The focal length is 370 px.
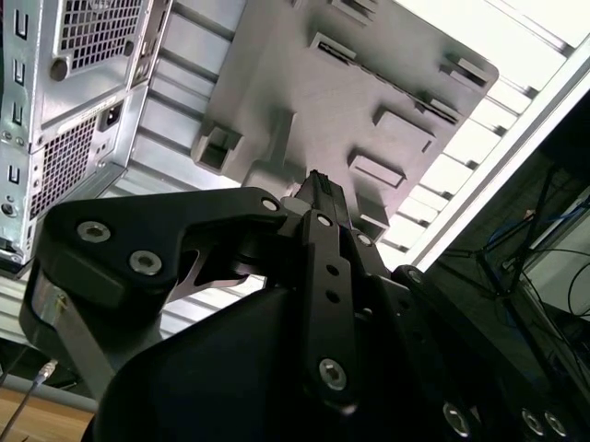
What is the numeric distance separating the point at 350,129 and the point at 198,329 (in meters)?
0.30

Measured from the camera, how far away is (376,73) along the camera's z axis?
317 mm

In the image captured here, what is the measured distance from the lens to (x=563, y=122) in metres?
1.15

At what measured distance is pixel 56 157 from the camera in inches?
9.90

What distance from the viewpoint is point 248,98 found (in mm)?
333

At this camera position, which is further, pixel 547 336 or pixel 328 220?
pixel 547 336

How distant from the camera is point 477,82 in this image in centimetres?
30.2

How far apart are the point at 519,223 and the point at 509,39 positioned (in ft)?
3.94

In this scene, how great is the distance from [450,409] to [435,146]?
31.9cm

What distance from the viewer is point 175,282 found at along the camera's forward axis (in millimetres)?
76

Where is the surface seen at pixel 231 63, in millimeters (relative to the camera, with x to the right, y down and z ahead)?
(-54, -136, 318)

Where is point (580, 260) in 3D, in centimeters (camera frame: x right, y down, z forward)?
(102.8, 14.8, 129.5)

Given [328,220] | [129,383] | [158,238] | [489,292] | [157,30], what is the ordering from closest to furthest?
[129,383]
[158,238]
[328,220]
[157,30]
[489,292]

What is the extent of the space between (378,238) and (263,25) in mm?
219

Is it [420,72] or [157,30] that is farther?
[420,72]

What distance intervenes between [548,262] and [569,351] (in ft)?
1.08

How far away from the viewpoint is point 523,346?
1710 millimetres

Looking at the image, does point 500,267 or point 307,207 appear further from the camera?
point 500,267

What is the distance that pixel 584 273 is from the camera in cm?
132.6

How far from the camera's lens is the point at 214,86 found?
1.098 ft

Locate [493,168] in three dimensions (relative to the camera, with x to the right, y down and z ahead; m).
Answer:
(0.202, -0.052, 0.367)

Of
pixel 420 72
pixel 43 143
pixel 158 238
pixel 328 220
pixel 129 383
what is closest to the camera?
pixel 129 383

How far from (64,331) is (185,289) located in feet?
0.12
